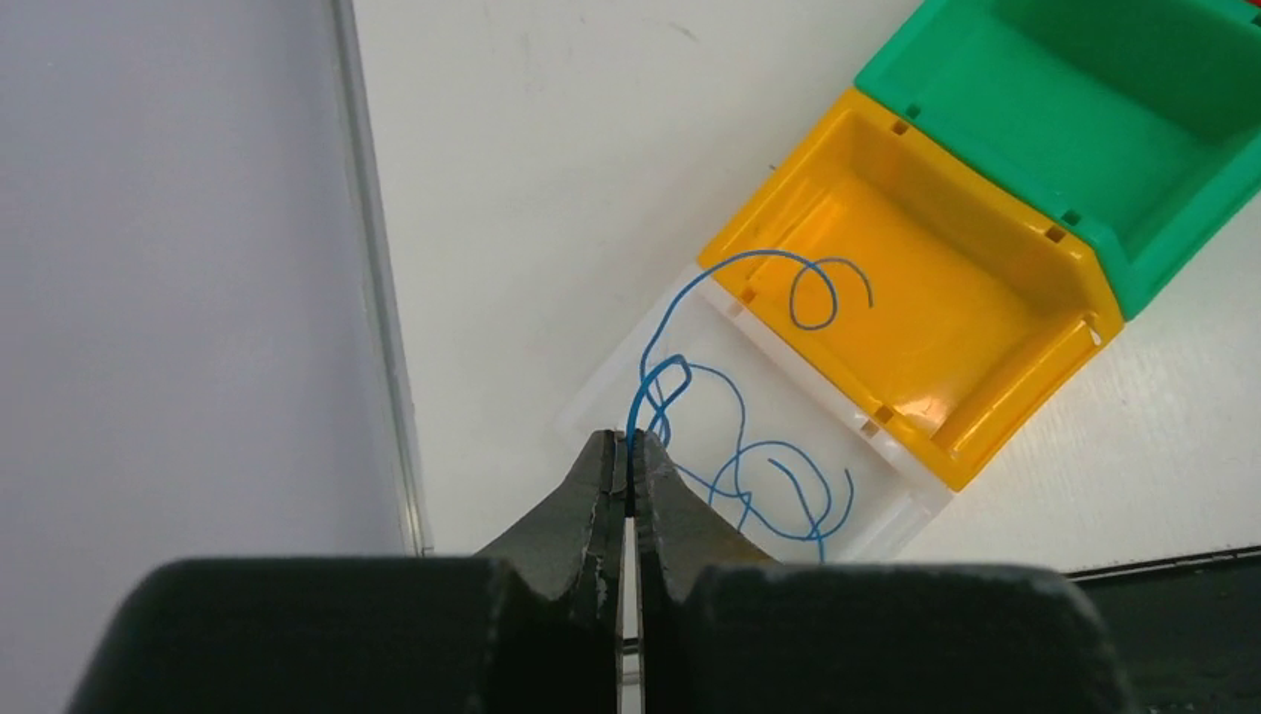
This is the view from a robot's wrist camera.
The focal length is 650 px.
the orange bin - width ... 119 millimeters
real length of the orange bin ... 178 millimeters
